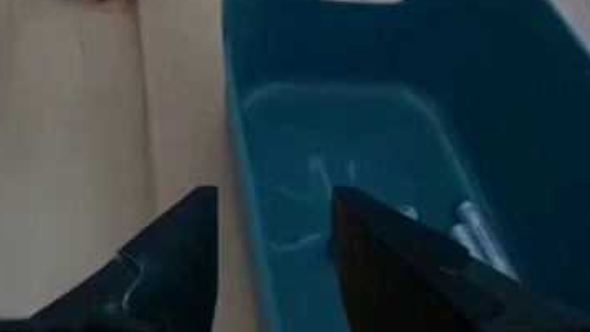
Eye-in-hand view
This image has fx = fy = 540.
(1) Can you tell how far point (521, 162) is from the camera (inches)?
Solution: 9.9
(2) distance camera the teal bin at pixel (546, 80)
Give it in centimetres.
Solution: 23.9
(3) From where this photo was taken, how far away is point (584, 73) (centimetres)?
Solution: 22.4
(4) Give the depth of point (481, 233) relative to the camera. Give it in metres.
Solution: 0.249
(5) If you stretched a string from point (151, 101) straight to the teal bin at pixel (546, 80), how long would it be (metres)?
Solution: 0.175
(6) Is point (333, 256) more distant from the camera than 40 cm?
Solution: no
